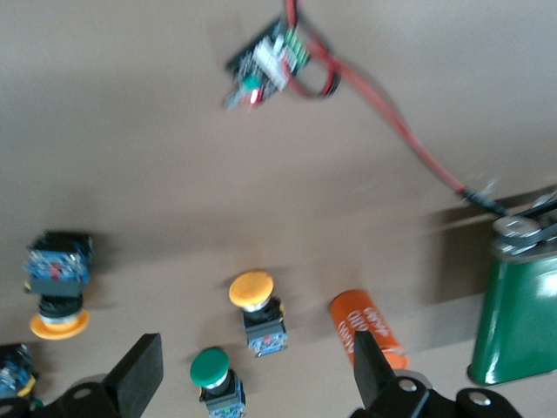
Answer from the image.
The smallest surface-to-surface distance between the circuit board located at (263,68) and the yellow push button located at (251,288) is 0.142 meters.
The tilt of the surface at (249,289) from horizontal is 79 degrees.
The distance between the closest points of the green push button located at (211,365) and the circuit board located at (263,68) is 0.231 meters.
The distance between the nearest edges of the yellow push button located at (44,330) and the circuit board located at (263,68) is 0.207 meters.
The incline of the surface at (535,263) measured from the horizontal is 2 degrees.
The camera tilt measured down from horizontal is 63 degrees.
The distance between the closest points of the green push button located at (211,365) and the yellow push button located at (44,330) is 0.103 meters.
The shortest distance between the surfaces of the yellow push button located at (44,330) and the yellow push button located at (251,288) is 0.118 meters.
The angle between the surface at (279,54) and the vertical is 87 degrees.
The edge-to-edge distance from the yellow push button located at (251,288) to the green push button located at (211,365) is 0.076 meters.
